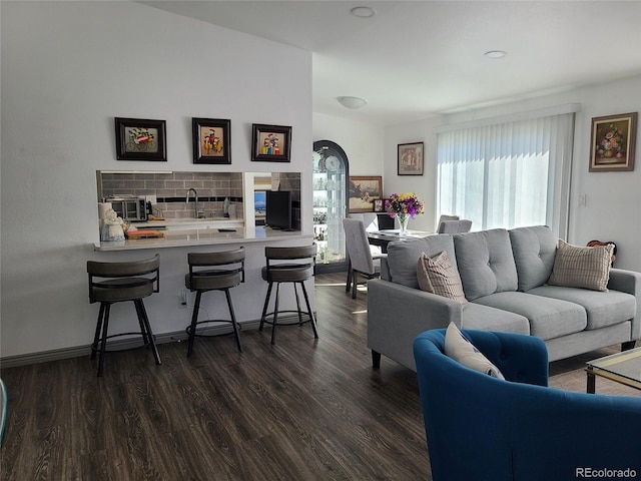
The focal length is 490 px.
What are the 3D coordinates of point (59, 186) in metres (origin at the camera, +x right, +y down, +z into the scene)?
(-2.05, -0.42, 3.84)

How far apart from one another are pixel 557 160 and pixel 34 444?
17.3ft

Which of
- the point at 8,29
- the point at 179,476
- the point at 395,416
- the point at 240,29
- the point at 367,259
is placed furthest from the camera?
the point at 367,259

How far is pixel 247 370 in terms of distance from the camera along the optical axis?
365 centimetres

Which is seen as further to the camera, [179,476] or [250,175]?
[250,175]

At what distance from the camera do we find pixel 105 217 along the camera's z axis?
161 inches

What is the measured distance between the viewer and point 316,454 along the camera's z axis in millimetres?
2520

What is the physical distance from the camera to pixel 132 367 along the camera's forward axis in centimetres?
373

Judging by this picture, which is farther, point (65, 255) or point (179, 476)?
point (65, 255)

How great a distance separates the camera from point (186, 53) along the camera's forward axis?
13.8 ft

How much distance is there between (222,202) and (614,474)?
6.09 meters

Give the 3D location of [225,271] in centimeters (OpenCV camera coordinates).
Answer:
(-81, 26, 418)

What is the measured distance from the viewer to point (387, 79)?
538 centimetres

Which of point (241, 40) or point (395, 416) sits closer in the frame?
point (395, 416)

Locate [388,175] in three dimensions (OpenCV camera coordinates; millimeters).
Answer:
(1086, -1038, 7863)

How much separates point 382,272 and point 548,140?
2982mm

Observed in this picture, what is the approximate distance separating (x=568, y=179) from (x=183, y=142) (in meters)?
3.97

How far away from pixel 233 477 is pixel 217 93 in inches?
127

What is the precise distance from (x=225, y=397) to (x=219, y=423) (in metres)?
0.35

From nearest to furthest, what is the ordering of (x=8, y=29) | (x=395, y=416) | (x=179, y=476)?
(x=179, y=476), (x=395, y=416), (x=8, y=29)

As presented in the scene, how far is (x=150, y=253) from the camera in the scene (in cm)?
421

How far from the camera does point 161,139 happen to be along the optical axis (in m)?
4.14

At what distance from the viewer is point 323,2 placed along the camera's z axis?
3.57 meters
